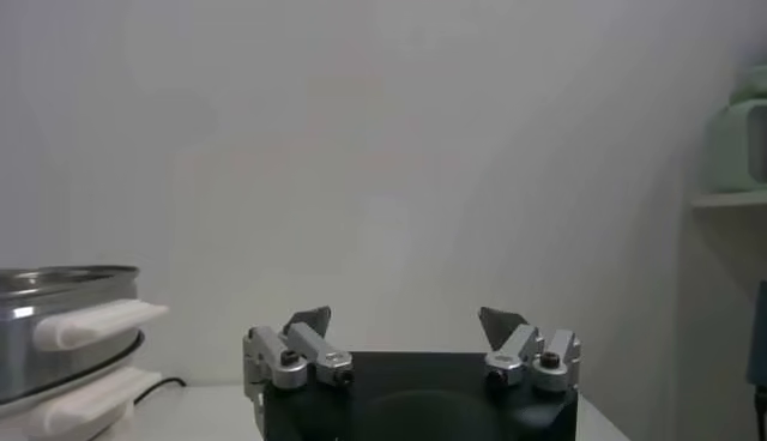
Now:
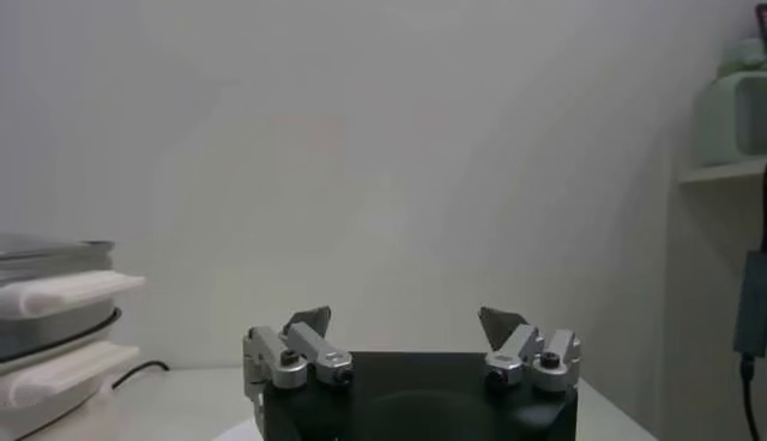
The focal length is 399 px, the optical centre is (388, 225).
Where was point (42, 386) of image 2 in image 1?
[76, 415]
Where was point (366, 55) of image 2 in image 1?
[380, 81]
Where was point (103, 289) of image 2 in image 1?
[131, 320]
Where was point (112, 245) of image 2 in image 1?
[136, 272]
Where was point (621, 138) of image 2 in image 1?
[632, 163]
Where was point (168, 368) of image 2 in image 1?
[185, 384]
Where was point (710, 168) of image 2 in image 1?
[722, 195]
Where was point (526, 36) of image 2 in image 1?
[537, 62]
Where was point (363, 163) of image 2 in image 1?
[376, 186]
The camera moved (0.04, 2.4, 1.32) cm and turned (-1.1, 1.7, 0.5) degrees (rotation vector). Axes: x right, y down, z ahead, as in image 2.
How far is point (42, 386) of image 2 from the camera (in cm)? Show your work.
In image 1: (76, 415)
Lens distortion: small
Without the rotation = (76, 415) rotated by (1.1, -1.7, -0.5) degrees = (61, 413)
Parallax in y = 413 - 386 = 27 px
Pixels from centre = 413 - 225 = 188 px
Depth = (focal length · move down - pixels from centre · move ahead) / parallax = (399 · 2.4 - 188 · 1.32) / 27 = (957.6 - 248.16) / 27 = 709.44 / 27 = 26.3 cm
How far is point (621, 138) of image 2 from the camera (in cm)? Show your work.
In image 1: (632, 163)
Lens distortion: small
Without the rotation = (632, 163) rotated by (1.1, -1.7, -0.5) degrees = (616, 154)
Parallax in y = 154 - 138 = 16 px
Pixels from centre = 154 - 225 = -71 px
Depth = (focal length · move down - pixels from centre · move ahead) / parallax = (399 · 2.4 - (-71) · 1.32) / 16 = (957.6 - (-93.72)) / 16 = 1051.32 / 16 = 65.7 cm
